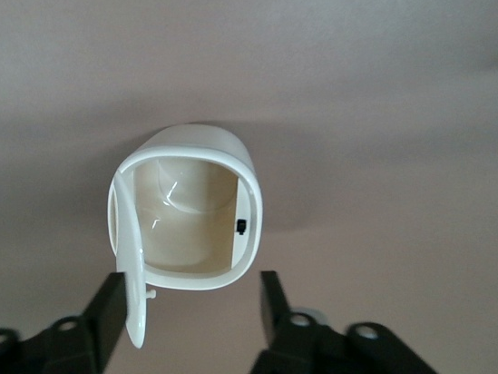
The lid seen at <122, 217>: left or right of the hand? left
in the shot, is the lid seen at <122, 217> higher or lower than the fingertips higher
